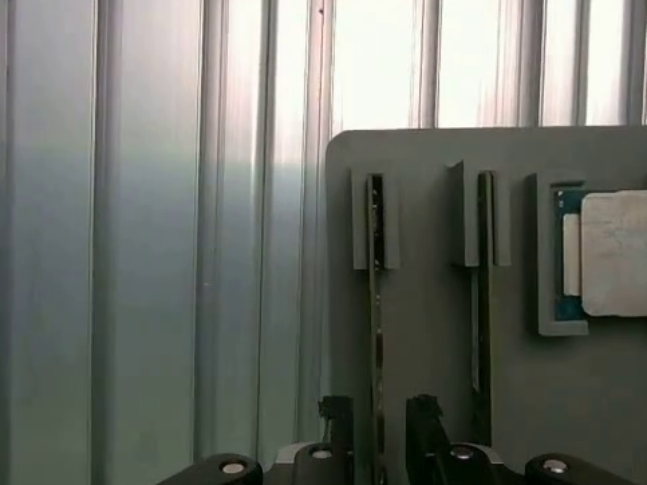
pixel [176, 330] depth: 20 cm
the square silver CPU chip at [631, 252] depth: 18 cm
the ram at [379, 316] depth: 19 cm
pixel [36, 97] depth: 21 cm
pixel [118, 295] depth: 20 cm
